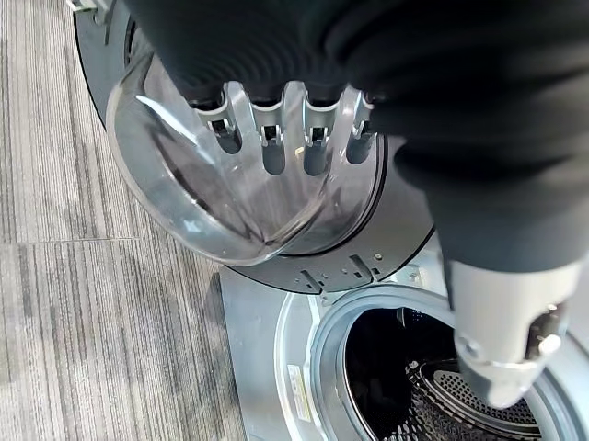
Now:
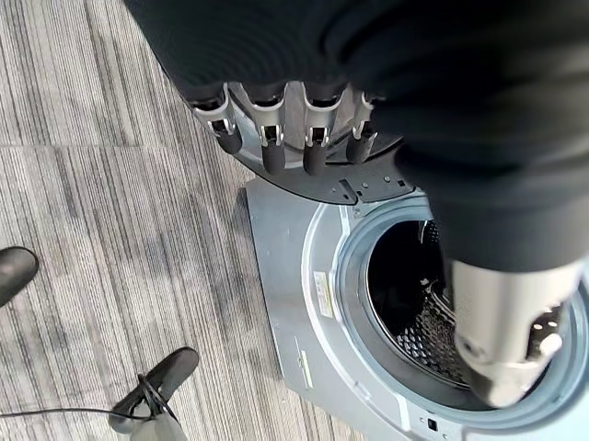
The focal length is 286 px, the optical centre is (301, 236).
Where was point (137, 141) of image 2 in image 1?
[108, 234]
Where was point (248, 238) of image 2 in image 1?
[220, 325]
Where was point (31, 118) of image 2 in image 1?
[1, 218]
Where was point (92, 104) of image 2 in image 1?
[66, 202]
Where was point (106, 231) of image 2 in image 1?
[61, 330]
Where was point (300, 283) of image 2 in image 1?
[274, 380]
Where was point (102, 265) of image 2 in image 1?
[51, 370]
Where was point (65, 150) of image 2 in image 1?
[31, 247]
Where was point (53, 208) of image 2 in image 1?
[7, 308]
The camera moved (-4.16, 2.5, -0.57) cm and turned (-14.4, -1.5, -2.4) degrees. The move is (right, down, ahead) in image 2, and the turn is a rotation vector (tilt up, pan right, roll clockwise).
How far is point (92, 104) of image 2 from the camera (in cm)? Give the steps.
In image 1: (66, 202)
Lens distortion: small
Without the rotation = (66, 202) rotated by (14.4, 1.5, 2.4) degrees = (66, 116)
Shift in x = 66 − 92 = -26 px
Pixels from centre = 66 − 301 = -235 px
Depth = (focal length × move right − pixels from centre × move ahead) / shift = (286 × (-4.16) − (-235) × (-0.57)) / (-26) = (-1189.76 − 133.95) / (-26) = -1323.71 / (-26) = 50.9 cm
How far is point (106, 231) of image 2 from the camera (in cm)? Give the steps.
In image 1: (61, 330)
Lens distortion: small
Without the rotation = (61, 330) rotated by (14.4, 1.5, 2.4) degrees = (81, 245)
Shift in x = 81 − 106 = -25 px
Pixels from centre = 81 − 301 = -220 px
Depth = (focal length × move right − pixels from centre × move ahead) / shift = (286 × (-4.16) − (-220) × (-0.57)) / (-25) = (-1189.76 − 125.4) / (-25) = -1315.16 / (-25) = 52.6 cm
